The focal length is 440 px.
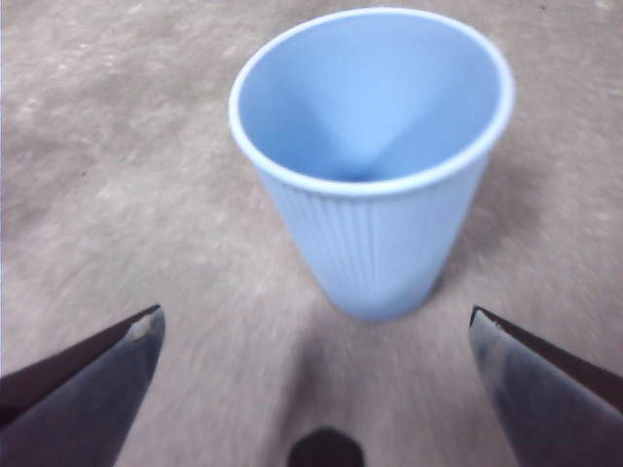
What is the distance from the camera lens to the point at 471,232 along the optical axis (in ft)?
0.72

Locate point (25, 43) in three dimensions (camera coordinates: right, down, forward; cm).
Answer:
(-26.7, -17.2, 39.9)

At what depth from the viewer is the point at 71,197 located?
0.27 metres

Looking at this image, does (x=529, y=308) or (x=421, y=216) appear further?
(x=529, y=308)

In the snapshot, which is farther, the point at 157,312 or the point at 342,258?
the point at 342,258

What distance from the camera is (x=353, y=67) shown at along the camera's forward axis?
167mm

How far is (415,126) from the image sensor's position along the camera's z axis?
17.8cm

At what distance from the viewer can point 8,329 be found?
0.22 metres

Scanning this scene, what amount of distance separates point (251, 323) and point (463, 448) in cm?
10.3

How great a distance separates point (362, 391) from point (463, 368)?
0.140 feet

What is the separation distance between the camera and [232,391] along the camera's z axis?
189 millimetres

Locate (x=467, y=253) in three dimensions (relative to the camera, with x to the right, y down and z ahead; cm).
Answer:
(7.2, 1.0, 21.2)

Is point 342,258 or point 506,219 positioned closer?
point 342,258

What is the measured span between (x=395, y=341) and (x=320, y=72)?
0.381ft

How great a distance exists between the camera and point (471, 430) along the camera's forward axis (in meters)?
0.17

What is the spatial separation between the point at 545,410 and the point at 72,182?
0.28 metres

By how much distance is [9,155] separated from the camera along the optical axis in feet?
1.00
